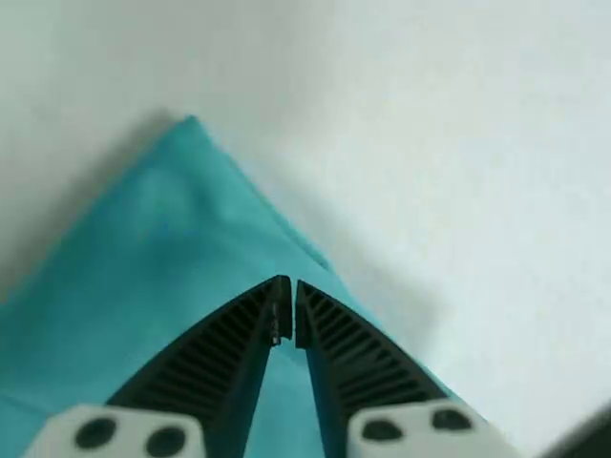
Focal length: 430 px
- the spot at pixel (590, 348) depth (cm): 19.5
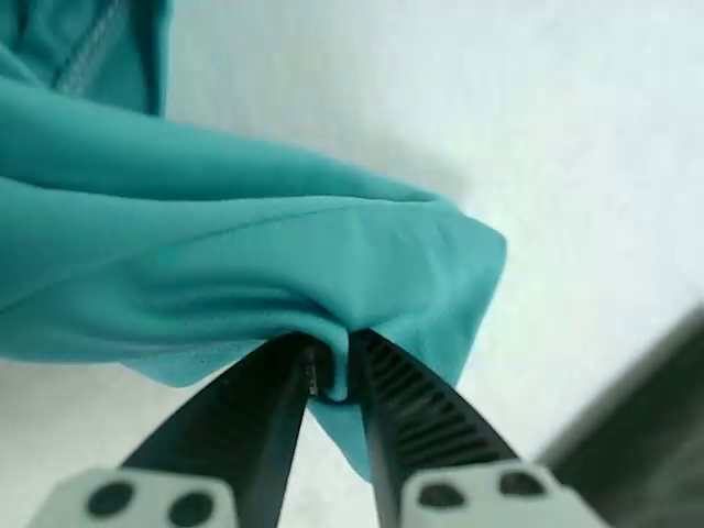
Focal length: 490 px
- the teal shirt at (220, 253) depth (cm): 13.3
